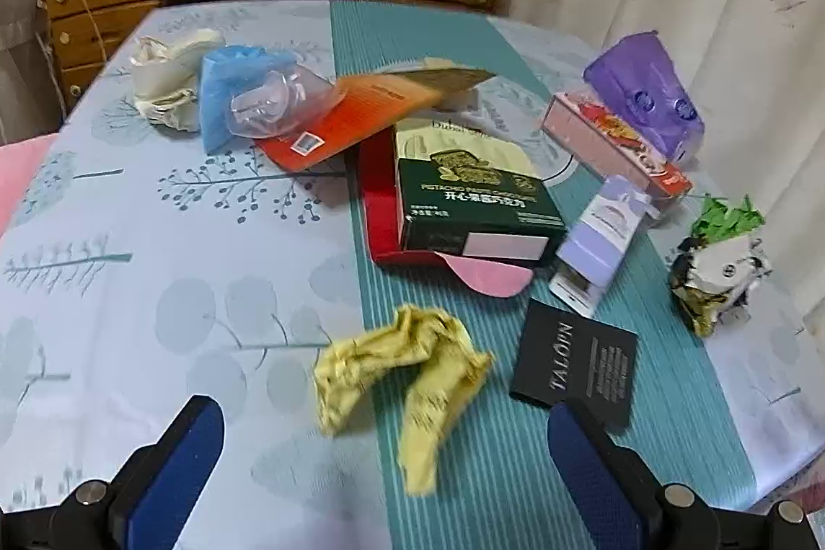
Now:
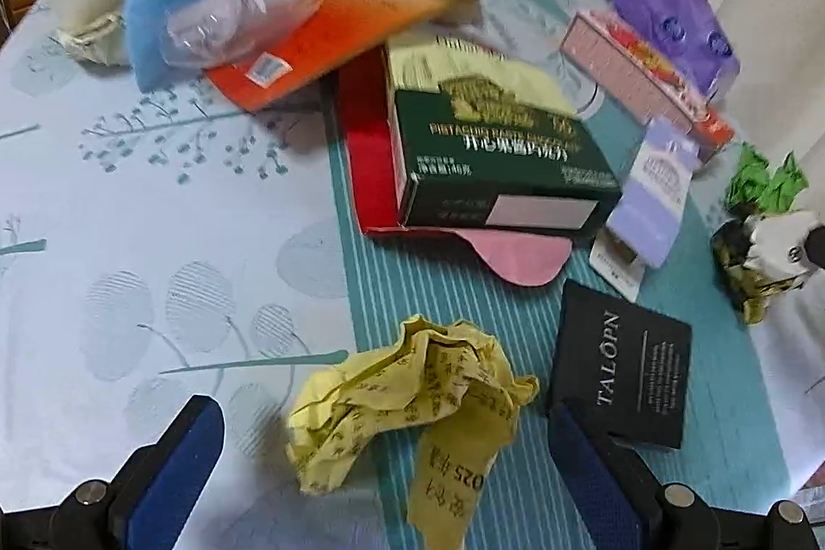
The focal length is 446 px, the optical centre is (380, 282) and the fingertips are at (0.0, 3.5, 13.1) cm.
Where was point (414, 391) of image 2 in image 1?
[400, 346]
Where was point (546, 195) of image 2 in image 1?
[507, 233]
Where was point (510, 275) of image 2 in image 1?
[478, 286]
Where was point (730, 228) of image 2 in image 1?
[679, 260]
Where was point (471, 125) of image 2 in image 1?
[452, 184]
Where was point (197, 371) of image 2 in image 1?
[247, 350]
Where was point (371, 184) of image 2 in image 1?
[380, 227]
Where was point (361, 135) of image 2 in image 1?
[374, 193]
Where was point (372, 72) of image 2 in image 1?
[383, 147]
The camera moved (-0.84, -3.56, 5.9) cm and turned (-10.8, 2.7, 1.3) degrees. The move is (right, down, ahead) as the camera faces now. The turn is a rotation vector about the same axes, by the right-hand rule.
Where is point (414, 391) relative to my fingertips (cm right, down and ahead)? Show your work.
Same point in image 1: (400, 346)
Lens distortion: small
With the camera's turn undone = (400, 346) rotated by (10.8, -2.7, -1.3) degrees = (379, 261)
Parallax in y = 261 - 391 = -130 px
Pixels from centre = 261 - 282 = -21 px
Depth = (focal length · move down - pixels from centre · move ahead) / parallax = (446 · (-3.56) - (-21) · 5.9) / (-130) = (-1587.76 - (-123.9)) / (-130) = -1463.86 / (-130) = 11.3 cm
Right of the camera = (x - centre x) · depth / focal length = (414 - 380) · 11.3 / 446 = 0.9 cm
Down from the camera = (y - centre y) · depth / focal length = (391 - 282) · 11.3 / 446 = 2.8 cm
From the fingertips = (right, down, depth) - fingertips = (0.9, 2.8, 11.3) - (0.0, 3.5, 13.1) = (0.9, -0.7, -1.8) cm
Is that point where the fingertips would close? maybe
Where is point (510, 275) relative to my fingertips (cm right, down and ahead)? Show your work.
Same point in image 1: (478, 286)
Lens distortion: small
With the camera's turn undone = (478, 286) rotated by (10.8, -2.7, -1.3) degrees = (457, 199)
Parallax in y = 199 - 275 = -76 px
Pixels from centre = 199 - 282 = -83 px
Depth = (focal length · move down - pixels from centre · move ahead) / parallax = (446 · (-3.56) - (-83) · 5.9) / (-76) = (-1587.76 - (-489.7)) / (-76) = -1098.06 / (-76) = 14.4 cm
Right of the camera ≈ 4.4 cm
Down from the camera ≈ -0.2 cm
From the fingertips = (right, down, depth) - fingertips = (4.4, -0.2, 14.4) - (0.0, 3.5, 13.1) = (4.4, -3.7, 1.3) cm
Is that point where the fingertips would close? no
